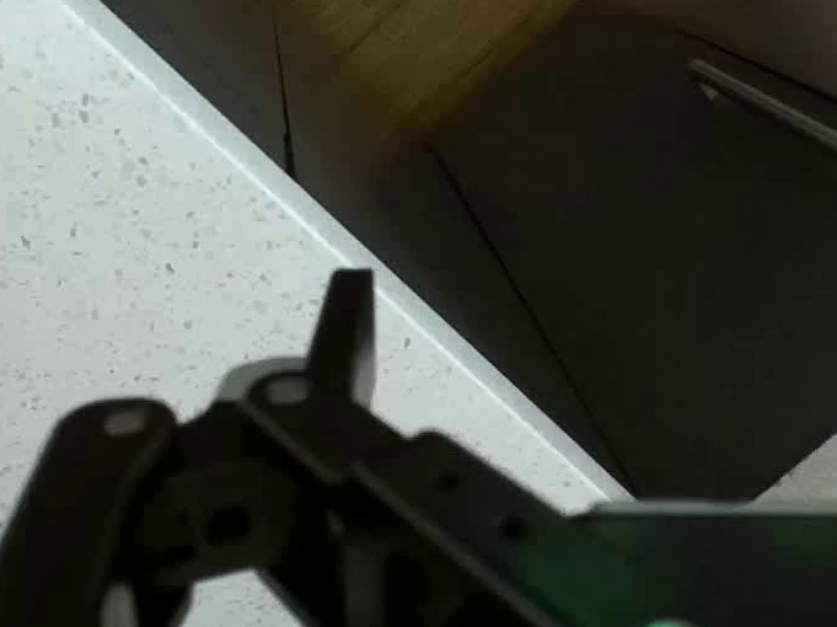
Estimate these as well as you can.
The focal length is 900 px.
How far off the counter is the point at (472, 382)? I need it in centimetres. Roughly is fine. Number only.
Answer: 0
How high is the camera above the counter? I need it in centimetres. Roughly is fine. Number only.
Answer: 30
